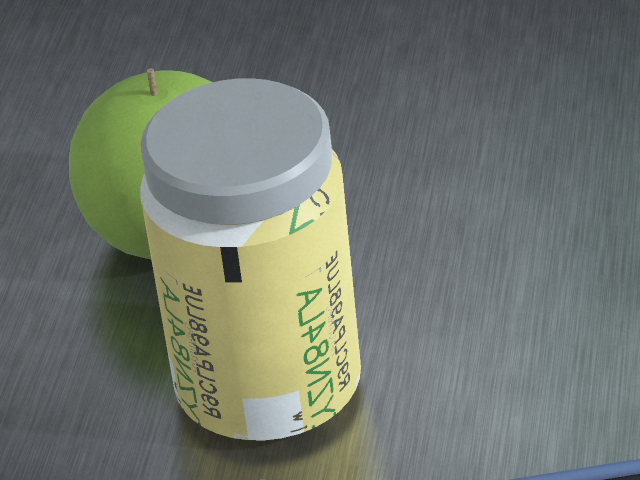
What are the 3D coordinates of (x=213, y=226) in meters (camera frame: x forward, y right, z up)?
(0.651, -0.032, 0.004)

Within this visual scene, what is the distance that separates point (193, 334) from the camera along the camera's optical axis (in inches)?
26.81

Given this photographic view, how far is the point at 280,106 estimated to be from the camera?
66.8 cm

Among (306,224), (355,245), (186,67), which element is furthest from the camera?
(186,67)

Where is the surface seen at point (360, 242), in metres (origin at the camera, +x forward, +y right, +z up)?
(0.785, 0.015, -0.001)

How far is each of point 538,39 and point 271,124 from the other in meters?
0.240

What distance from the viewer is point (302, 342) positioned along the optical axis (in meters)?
0.680

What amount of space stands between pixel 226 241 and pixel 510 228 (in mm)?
166

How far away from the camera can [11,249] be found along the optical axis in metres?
0.798

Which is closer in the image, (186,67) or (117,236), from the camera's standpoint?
(117,236)

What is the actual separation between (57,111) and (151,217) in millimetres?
212

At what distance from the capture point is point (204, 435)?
2.347 ft

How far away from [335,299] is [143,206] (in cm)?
6.8

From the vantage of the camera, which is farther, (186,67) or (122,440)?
(186,67)

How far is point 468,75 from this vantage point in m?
0.858

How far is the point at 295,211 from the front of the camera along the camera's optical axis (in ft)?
2.144

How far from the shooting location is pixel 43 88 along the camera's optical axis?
0.876 m
